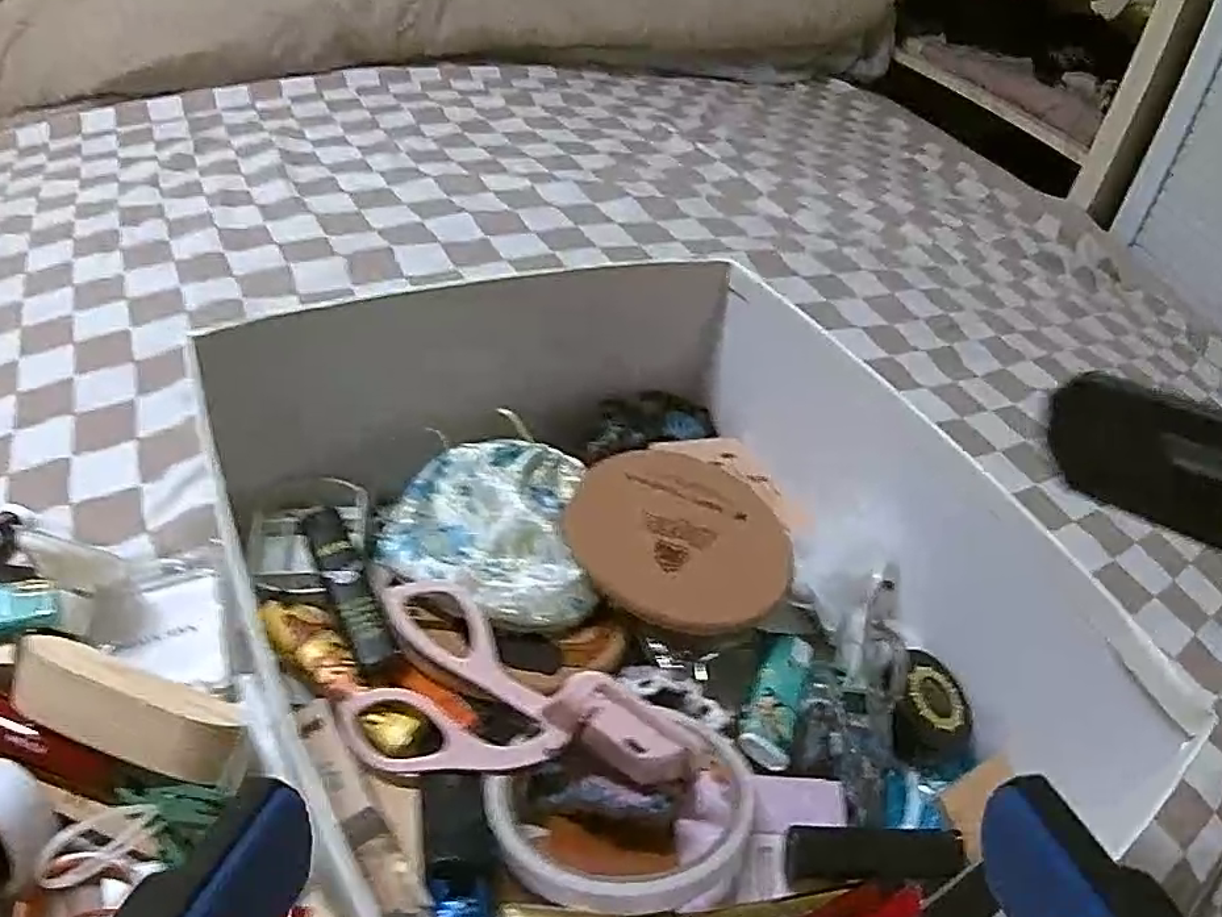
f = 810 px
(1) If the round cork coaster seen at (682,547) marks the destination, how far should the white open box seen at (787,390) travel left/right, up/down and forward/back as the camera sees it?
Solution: 54 mm left, 76 mm down and 51 mm back
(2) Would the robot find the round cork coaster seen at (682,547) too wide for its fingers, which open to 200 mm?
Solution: no
